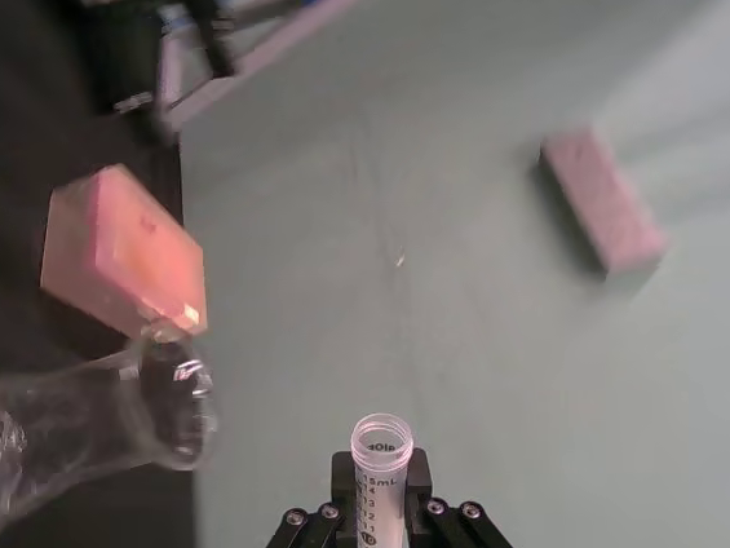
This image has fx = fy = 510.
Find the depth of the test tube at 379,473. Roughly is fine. Depth: 14cm.
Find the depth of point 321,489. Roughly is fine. Depth: 73cm.
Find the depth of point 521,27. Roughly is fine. Depth: 103cm.
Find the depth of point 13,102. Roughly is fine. Depth: 35cm.
